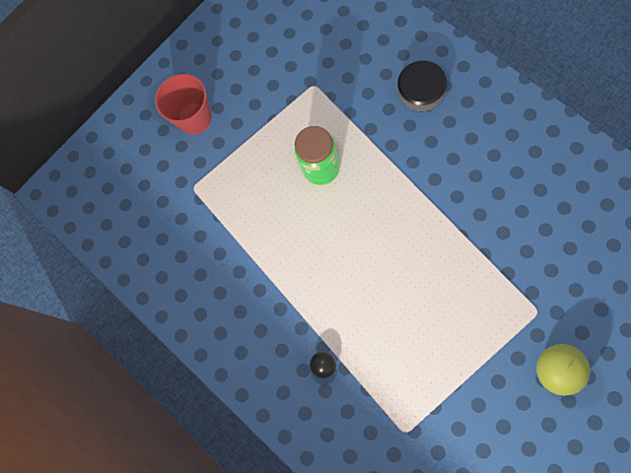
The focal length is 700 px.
> Can you tell if the jar near [316, 155] is closer to the camera than the cup near [184, 103]?
Yes.
> Camera distance of the can near [422, 86]?
Looks like 1.21 metres.
> Which one is deeper in the image, the ball near [322, 365] or point [184, 426]?
Point [184, 426] is deeper.
